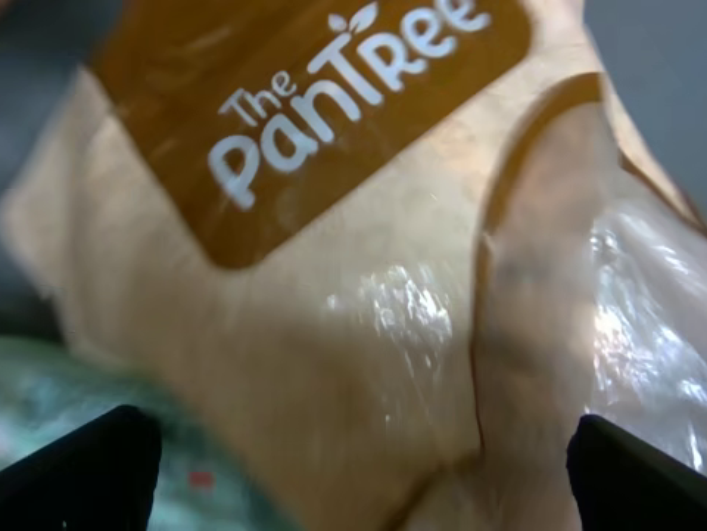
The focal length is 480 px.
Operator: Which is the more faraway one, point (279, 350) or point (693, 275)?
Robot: point (693, 275)
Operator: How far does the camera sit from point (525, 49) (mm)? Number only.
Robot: 83
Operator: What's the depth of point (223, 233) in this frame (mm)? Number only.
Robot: 79
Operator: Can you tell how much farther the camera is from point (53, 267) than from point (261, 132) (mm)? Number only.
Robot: 25
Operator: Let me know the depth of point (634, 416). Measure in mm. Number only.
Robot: 98
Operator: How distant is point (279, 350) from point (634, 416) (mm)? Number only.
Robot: 76
